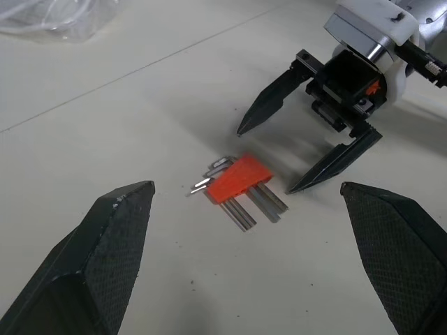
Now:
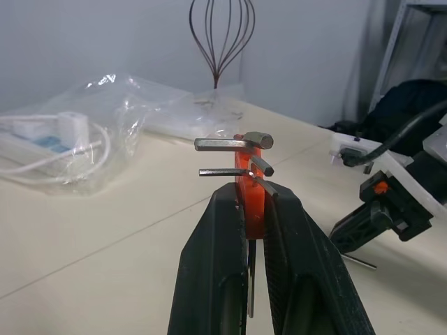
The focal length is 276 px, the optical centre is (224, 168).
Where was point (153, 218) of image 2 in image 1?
[151, 60]
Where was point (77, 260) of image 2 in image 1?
[82, 97]
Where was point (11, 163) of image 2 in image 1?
out of view
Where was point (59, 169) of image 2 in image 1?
[41, 14]
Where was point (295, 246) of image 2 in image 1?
on the gripper
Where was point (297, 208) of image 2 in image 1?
on the gripper
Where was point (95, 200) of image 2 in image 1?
[88, 46]
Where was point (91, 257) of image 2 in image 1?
[95, 94]
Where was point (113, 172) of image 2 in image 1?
[101, 18]
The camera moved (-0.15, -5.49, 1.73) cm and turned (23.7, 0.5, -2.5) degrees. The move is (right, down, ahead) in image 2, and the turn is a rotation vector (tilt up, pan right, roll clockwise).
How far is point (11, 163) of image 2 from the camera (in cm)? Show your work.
Match in image 1: out of view, so can't triangulate
Estimated depth ≈ 39.8 cm
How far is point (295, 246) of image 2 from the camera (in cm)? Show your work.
Match in image 1: it moves with the camera, so can't triangulate
Estimated depth ≈ 6.3 cm
